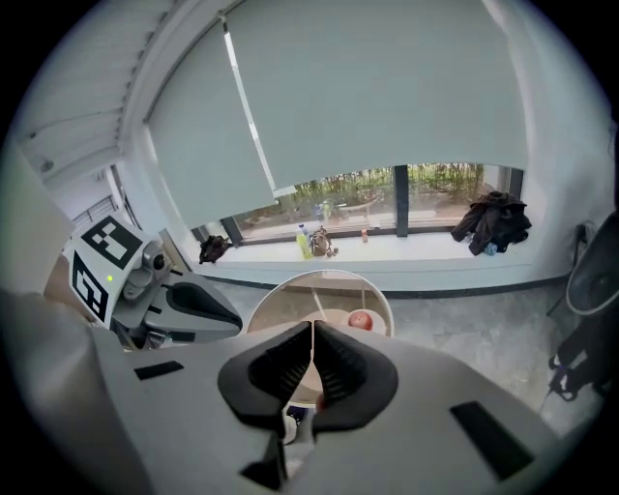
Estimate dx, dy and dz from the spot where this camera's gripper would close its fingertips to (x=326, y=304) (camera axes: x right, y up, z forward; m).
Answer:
(0.095, -0.270, 0.700)

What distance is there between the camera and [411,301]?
0.981 m

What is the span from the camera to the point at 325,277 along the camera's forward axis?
83.3 cm

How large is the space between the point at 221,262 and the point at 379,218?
175.3 centimetres

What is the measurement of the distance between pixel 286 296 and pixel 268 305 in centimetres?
11.6

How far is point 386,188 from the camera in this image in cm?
99.2

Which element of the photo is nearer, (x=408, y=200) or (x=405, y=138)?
(x=405, y=138)

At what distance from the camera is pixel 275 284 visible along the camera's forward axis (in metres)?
1.464

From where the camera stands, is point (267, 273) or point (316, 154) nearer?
point (316, 154)

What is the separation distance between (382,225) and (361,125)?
2.452 ft

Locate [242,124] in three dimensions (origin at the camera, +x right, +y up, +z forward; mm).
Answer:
(-521, 940, 849)

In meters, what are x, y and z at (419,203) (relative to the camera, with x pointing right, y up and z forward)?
(0.851, 0.351, 0.971)

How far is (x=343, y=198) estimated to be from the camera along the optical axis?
45.69 inches

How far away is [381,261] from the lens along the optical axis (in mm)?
890

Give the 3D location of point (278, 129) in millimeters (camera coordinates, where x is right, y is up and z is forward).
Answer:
(-223, 805, 815)

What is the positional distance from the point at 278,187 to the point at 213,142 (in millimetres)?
786

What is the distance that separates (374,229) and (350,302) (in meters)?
0.640

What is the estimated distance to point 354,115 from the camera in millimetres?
648

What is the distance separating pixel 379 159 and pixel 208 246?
200.4cm

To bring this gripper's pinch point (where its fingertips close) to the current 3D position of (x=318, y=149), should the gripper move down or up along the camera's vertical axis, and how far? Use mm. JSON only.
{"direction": "up", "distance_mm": 682}

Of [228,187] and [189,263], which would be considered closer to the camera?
[228,187]

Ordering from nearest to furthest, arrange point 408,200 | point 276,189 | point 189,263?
point 408,200
point 276,189
point 189,263

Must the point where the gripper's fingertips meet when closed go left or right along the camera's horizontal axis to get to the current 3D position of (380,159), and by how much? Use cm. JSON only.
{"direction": "right", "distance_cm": 42.1}

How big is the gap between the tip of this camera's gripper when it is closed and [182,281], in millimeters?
154

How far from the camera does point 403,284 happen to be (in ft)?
3.074

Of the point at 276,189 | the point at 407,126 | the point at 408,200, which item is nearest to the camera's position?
the point at 407,126

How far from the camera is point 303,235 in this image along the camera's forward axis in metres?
1.056
